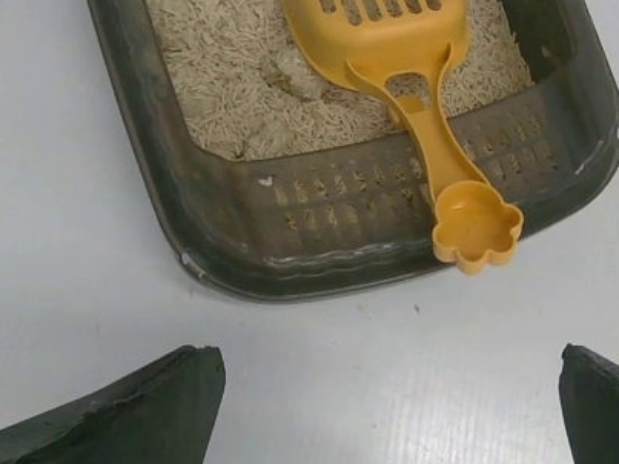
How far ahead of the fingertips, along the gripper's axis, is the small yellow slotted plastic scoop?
About 9.3 in.
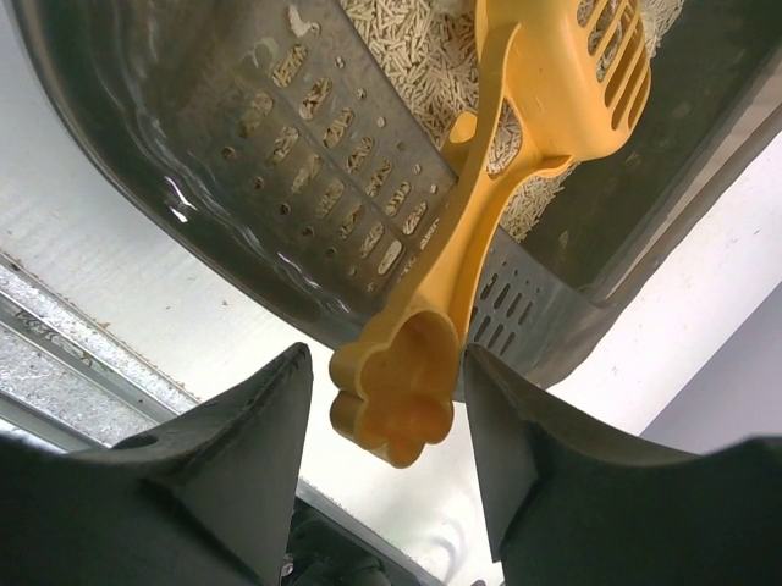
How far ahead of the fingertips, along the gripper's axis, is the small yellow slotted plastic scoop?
About 3.2 in.
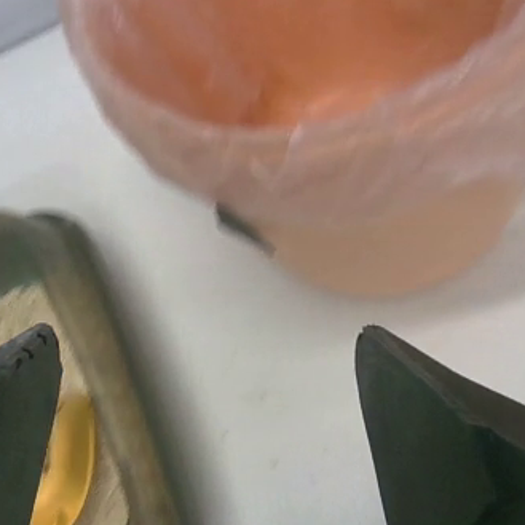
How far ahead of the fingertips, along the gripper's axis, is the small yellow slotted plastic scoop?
About 3.1 in.
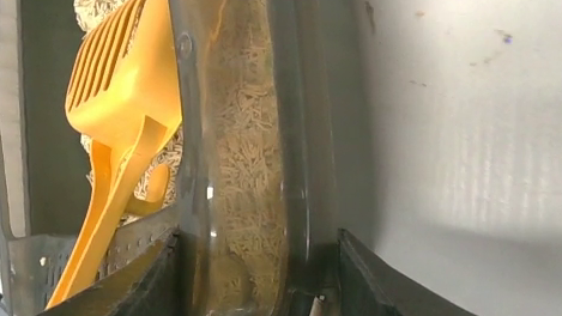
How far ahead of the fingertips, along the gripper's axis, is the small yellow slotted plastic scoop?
About 2.3 in.
